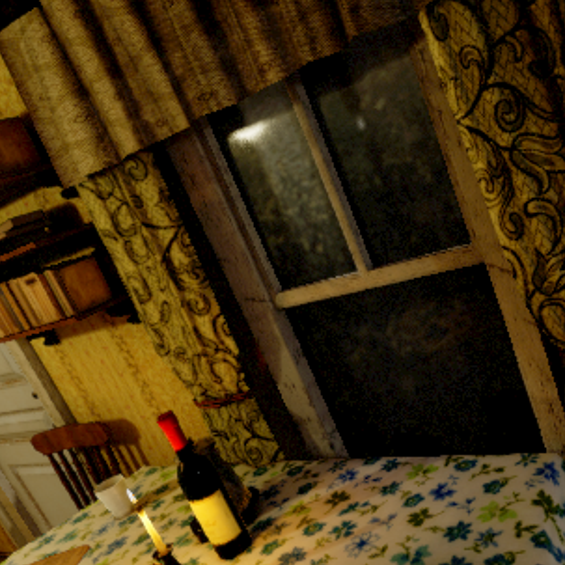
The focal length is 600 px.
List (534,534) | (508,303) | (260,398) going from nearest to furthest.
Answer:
(534,534)
(508,303)
(260,398)

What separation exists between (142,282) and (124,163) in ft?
1.42

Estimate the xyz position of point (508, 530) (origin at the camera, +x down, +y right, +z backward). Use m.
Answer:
(0.60, 0.54, -1.33)

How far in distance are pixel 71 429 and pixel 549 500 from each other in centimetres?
239

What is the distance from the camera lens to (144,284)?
7.52 feet

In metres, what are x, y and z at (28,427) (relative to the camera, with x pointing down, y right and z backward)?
(0.88, -1.44, -3.82)

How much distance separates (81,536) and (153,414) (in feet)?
2.09

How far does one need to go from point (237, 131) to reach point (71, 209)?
923mm

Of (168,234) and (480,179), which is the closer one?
(480,179)

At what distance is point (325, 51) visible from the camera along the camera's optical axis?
1.47 meters

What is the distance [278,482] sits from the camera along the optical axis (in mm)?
2108

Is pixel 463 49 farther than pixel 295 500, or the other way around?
pixel 295 500

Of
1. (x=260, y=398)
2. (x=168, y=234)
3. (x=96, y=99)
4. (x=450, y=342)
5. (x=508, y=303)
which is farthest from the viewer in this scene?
(x=260, y=398)

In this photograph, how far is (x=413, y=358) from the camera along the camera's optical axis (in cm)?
197

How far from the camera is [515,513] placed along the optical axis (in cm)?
137

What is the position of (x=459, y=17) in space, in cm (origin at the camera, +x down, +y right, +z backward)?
(-56, 38, -126)

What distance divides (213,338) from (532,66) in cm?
139

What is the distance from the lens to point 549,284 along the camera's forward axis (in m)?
1.35

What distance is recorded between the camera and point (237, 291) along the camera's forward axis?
7.29ft

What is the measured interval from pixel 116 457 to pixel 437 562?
2.29m

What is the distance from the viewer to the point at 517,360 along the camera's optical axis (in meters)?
1.67

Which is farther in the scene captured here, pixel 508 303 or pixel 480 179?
pixel 508 303

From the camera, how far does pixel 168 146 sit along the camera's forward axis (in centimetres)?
215
